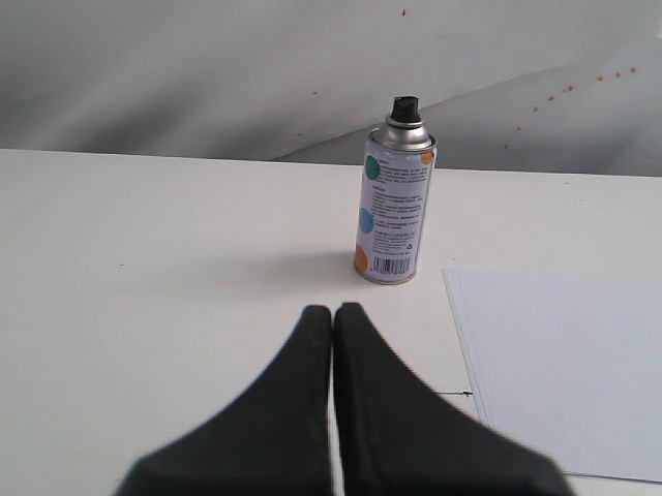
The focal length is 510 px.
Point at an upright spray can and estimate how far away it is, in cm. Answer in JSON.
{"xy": [395, 202], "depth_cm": 38.5}
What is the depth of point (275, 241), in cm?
51.7
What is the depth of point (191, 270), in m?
0.466
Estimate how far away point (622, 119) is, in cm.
76.7
